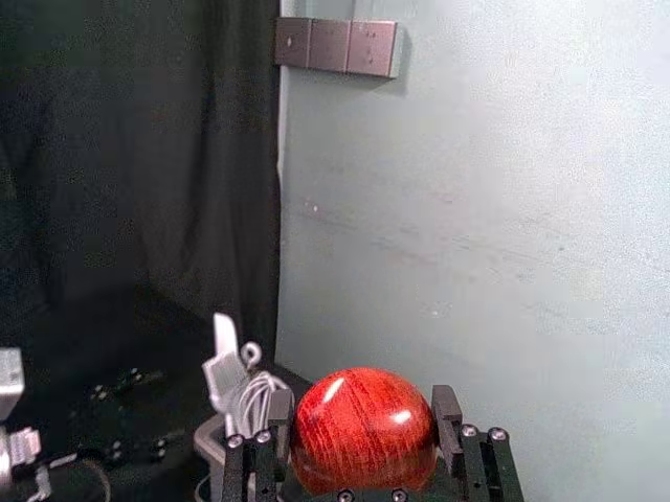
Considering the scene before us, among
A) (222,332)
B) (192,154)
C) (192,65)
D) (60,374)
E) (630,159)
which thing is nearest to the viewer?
(222,332)

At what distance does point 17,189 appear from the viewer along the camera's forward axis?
0.673 m

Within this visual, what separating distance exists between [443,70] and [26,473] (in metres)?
0.763

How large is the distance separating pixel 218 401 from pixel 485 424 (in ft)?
2.299

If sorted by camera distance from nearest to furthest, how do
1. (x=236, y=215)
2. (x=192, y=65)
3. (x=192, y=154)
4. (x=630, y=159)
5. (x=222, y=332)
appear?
(x=222, y=332), (x=630, y=159), (x=192, y=65), (x=192, y=154), (x=236, y=215)

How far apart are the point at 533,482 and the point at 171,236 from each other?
911mm

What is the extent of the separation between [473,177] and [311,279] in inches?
17.83

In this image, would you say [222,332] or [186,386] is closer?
[222,332]

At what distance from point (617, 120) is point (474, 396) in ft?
1.859

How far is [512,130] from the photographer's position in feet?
2.182

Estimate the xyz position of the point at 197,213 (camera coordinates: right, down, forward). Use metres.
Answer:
(-0.298, -0.083, 0.894)

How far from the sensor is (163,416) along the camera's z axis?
1.897ft

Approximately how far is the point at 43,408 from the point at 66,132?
1.446 ft

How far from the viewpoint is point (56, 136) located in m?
0.682

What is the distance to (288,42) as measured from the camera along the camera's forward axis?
2.630ft

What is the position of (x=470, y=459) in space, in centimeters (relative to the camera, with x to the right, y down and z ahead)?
(4.3, 6.5, 12.8)

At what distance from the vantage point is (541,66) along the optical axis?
616mm

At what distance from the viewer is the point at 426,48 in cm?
70.1

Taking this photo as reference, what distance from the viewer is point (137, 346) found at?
0.714 m

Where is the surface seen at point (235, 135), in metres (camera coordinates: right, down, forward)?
(-0.208, -0.244, 0.862)

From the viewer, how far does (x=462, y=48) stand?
0.670 metres

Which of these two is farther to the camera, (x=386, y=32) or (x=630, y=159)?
(x=386, y=32)
